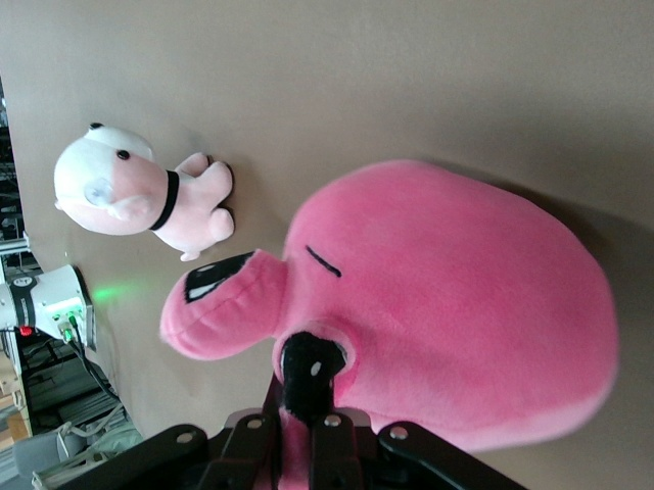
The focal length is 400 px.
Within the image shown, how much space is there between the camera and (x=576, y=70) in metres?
0.22

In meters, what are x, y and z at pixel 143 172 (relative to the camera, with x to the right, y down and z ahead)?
(-0.189, -0.076, 0.401)

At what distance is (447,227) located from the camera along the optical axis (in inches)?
7.94

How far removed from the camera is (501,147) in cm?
25.8

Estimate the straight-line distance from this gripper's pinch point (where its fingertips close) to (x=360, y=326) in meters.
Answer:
0.04

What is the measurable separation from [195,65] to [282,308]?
1.360 feet

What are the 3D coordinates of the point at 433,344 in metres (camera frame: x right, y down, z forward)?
(0.047, 0.045, 0.180)

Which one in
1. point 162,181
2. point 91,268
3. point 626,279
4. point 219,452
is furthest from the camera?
point 91,268

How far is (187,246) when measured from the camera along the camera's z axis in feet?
1.58

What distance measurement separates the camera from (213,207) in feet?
1.54

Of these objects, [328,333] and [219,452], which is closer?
[219,452]

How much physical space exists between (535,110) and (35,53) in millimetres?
1182

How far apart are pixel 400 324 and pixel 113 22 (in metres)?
0.70

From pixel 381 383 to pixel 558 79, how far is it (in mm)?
200

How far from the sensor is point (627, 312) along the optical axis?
0.744ft

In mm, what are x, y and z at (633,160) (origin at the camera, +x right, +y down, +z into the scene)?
(164, -47, 212)

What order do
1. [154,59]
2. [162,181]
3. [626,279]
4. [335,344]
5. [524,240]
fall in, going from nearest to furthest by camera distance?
[335,344]
[524,240]
[626,279]
[162,181]
[154,59]

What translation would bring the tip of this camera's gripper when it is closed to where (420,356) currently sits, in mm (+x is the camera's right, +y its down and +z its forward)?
(52, -10, 15)

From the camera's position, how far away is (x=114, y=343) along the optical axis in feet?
3.16

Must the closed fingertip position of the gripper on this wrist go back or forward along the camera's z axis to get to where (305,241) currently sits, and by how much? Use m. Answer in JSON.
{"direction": "forward", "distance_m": 0.045}

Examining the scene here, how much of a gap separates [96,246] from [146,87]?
478 millimetres

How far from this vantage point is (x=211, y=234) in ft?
1.57

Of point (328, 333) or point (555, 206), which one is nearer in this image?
point (328, 333)

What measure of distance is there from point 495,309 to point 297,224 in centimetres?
11.1

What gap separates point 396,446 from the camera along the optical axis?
104 millimetres

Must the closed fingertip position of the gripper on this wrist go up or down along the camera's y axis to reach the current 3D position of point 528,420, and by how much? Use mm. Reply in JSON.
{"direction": "down", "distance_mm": 25}
